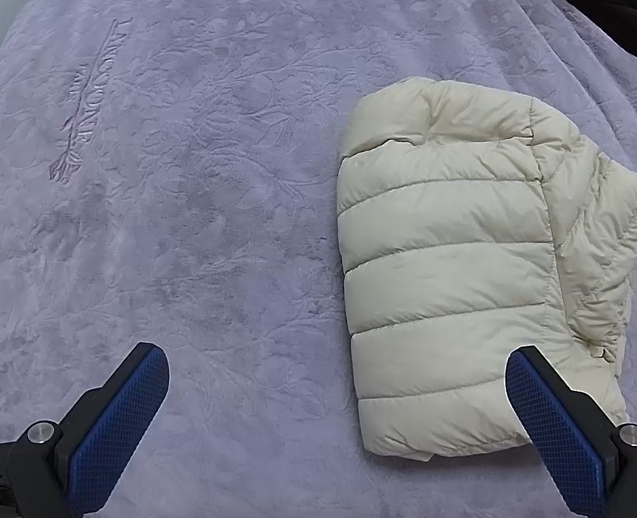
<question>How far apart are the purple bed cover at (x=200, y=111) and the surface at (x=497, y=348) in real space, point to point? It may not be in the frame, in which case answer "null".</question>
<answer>Roughly 34.0cm.</answer>
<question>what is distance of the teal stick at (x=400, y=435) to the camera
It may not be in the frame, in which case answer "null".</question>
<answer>null</answer>
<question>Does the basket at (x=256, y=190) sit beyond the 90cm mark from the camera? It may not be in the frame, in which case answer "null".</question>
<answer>null</answer>
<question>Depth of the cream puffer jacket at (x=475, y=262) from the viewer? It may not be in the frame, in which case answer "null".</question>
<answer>Roughly 24.8cm.</answer>
